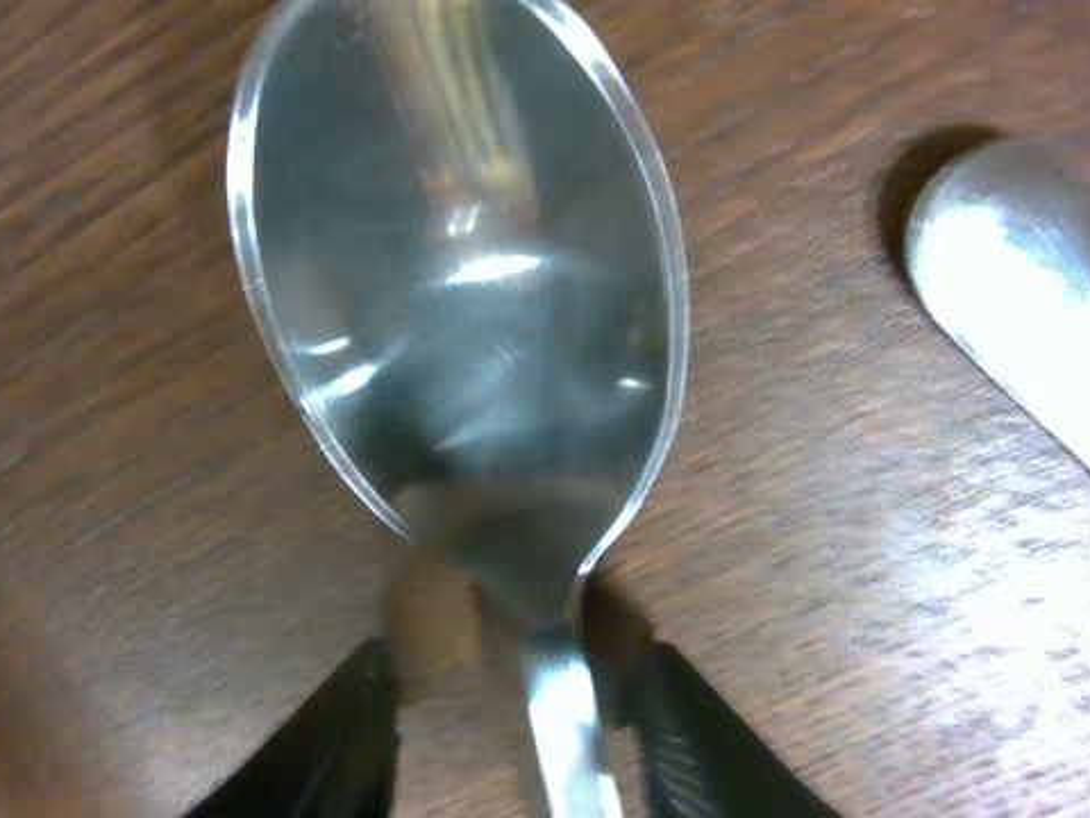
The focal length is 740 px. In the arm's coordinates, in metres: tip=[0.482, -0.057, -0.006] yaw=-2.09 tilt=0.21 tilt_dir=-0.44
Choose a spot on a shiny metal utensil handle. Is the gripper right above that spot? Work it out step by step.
Shiny metal utensil handle: pixel (566, 723)
Where the gripper would land: (510, 667)
Error right in the picture ≈ 0.008 m
Error up in the picture ≈ -0.007 m
Picture right, in the arm's axes = (cos(yaw), sin(yaw)) = (cos(-2.09), sin(-2.09)) = (-0.496, -0.868)
Picture up, in the arm's axes = (-sin(yaw), cos(yaw)) = (0.868, -0.496)
Move = error right × picture right + error up × picture up = 0.008 × (-0.496, -0.868) + (-0.007) × (0.868, -0.496) = (-0.010, -0.003) m
New position = tip + move = (0.482, -0.057) + (-0.010, -0.003) = (0.472, -0.060) m
Distance to move = √((-0.010)² + (-0.003)²) = 0.010 m
Lined up (within 0.02 m)? 0.010 < 0.02, so yes
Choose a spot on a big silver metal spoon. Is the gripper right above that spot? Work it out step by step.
Big silver metal spoon: pixel (455, 216)
Where the gripper would land: (510, 667)
Error right in the picture ≈ -0.006 m
Error up in the picture ≈ 0.057 m
Picture right, in the arm's axes = (cos(yaw), sin(yaw)) = (cos(-2.09), sin(-2.09)) = (-0.496, -0.868)
Picture up, in the arm's axes = (-sin(yaw), cos(yaw)) = (0.868, -0.496)
Move = error right × picture right + error up × picture up = -0.006 × (-0.496, -0.868) + 0.057 × (0.868, -0.496) = (0.052, -0.023) m
New position = tip + move = (0.482, -0.057) + (0.052, -0.023) = (0.534, -0.080) m
Distance to move = √(0.052² + (-0.023)²) = 0.057 m
Lined up (within 0.02 m)? 0.057 ≥ 0.02, so no
